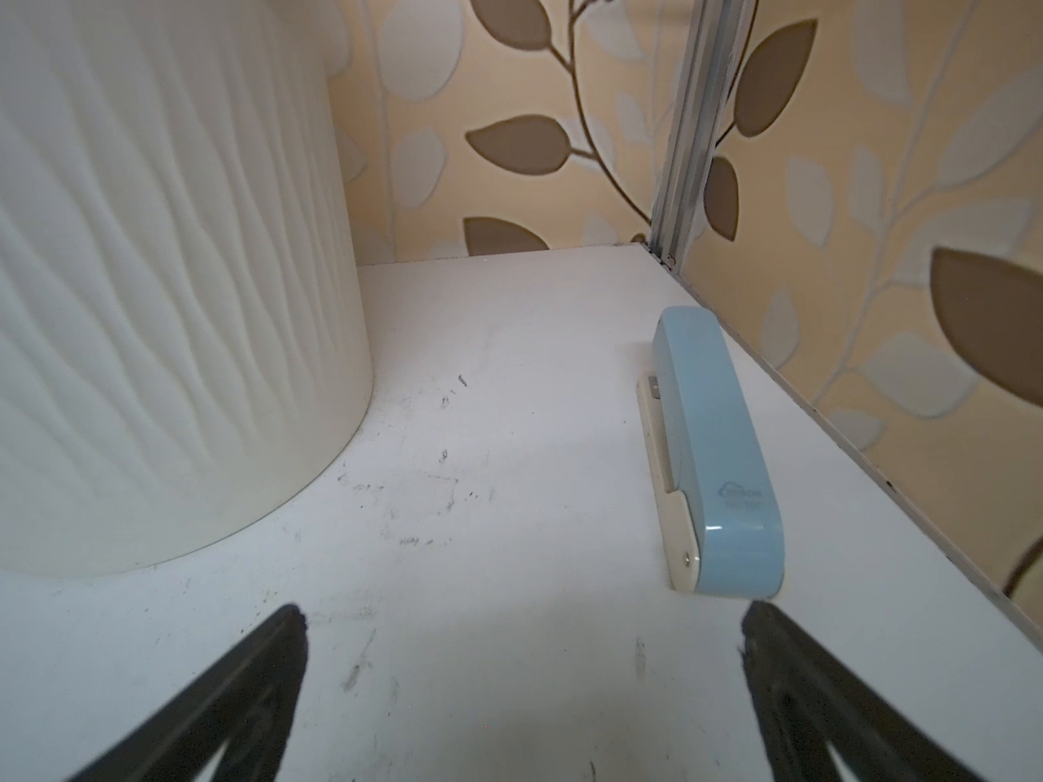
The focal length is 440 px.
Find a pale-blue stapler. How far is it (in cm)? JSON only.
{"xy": [707, 465], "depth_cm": 19.3}
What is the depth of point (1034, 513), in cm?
24.1
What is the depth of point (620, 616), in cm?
19.5
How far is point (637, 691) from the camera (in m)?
0.17
